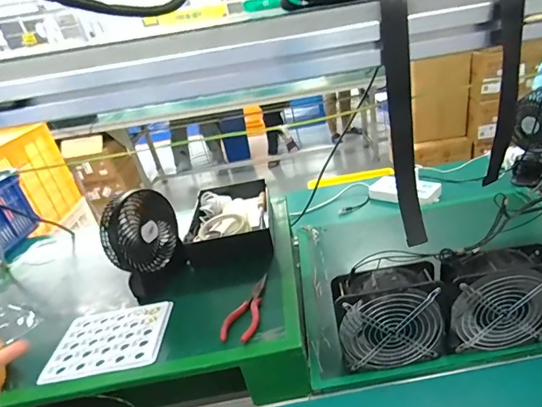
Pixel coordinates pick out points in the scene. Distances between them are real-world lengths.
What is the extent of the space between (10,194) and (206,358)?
103.9cm

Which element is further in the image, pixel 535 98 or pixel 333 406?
pixel 535 98

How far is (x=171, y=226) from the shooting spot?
74.6cm

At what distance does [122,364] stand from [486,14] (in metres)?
0.612

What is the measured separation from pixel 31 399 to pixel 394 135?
562mm

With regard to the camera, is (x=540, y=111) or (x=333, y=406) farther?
(x=540, y=111)

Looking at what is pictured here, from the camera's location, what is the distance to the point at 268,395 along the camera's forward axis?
1.787 ft

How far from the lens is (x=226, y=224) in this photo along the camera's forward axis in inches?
31.75

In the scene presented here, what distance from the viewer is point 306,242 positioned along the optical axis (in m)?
0.919

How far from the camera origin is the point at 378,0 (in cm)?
37.2

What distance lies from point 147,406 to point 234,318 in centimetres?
20.2

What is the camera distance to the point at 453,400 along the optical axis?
48.3 cm

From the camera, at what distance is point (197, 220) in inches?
33.90

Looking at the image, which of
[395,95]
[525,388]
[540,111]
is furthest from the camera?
[540,111]

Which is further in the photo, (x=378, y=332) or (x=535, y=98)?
(x=535, y=98)

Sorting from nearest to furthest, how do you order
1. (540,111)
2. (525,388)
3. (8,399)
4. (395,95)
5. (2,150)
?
(395,95) < (525,388) < (8,399) < (540,111) < (2,150)

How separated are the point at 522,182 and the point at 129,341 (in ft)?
3.165

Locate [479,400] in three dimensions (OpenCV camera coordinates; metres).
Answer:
(0.286, 0.271, 0.473)

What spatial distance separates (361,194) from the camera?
1121mm

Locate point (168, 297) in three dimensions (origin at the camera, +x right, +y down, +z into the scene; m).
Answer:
(-0.169, 0.161, 0.672)

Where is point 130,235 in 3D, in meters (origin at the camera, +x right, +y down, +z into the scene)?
(-0.222, 0.056, 0.663)

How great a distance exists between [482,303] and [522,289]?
5.5 centimetres

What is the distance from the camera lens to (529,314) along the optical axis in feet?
1.572
